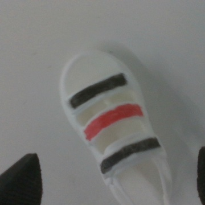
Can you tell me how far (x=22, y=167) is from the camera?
10.1 centimetres

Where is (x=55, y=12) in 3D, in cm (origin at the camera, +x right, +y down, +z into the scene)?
(-3.5, -6.7, 19.3)

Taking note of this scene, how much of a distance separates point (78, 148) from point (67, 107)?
4.1 cm

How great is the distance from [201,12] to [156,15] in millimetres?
37

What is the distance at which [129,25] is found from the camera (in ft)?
0.65

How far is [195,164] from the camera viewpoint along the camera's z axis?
0.22 meters

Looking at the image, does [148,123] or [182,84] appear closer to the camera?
[148,123]

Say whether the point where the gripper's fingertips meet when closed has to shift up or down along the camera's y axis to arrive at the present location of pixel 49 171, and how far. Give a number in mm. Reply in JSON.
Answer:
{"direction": "down", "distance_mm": 22}

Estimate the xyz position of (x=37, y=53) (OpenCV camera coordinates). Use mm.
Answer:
(-48, -37, 194)

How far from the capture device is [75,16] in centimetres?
19.5

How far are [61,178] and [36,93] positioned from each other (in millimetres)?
69

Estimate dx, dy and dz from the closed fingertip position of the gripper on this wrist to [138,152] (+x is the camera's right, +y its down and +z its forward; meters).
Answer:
(0.013, -0.001, 0.038)

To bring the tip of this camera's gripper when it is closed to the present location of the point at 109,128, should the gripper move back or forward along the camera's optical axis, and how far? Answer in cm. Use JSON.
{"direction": "forward", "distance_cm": 4.7}

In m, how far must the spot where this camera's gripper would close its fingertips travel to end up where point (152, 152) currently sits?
0.04

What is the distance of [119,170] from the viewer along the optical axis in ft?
0.53

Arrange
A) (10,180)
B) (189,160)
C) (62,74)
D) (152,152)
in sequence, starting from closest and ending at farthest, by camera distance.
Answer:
(10,180) < (152,152) < (62,74) < (189,160)

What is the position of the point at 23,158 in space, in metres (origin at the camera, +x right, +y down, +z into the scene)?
(-0.033, 0.024, 0.111)

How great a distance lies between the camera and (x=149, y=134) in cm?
16.5

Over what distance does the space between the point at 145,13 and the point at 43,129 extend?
0.12 m

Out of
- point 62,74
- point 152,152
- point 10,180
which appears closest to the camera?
point 10,180

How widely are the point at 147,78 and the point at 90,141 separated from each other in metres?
0.07

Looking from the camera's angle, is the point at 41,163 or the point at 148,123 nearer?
the point at 148,123

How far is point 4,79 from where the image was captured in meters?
0.19

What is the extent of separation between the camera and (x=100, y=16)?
196mm

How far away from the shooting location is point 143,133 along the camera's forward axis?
16.4 centimetres

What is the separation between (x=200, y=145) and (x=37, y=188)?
15.0 cm

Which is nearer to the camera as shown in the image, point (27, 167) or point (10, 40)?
point (27, 167)
